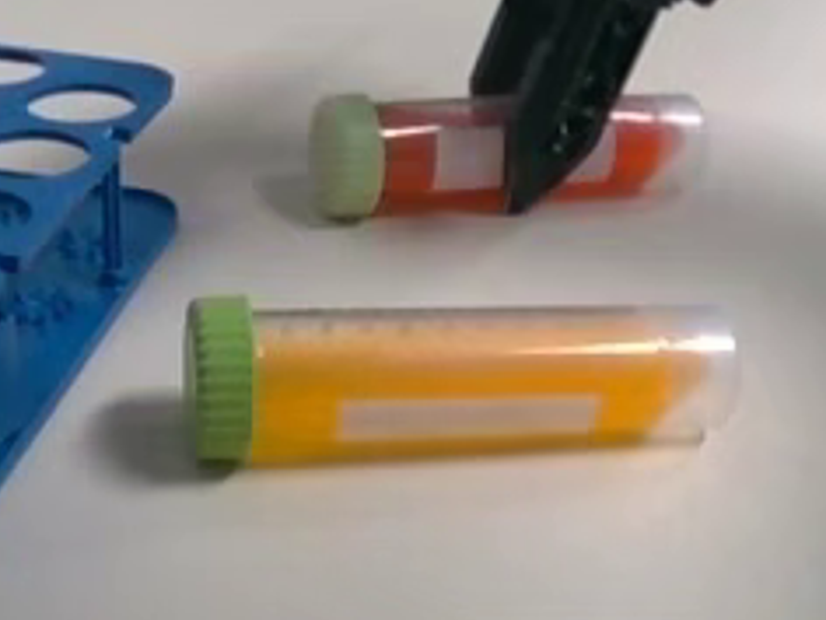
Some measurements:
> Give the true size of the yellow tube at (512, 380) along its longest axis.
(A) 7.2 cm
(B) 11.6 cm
B
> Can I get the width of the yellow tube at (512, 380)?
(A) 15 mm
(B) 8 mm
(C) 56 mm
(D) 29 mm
D
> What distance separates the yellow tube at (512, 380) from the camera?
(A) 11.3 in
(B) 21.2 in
A
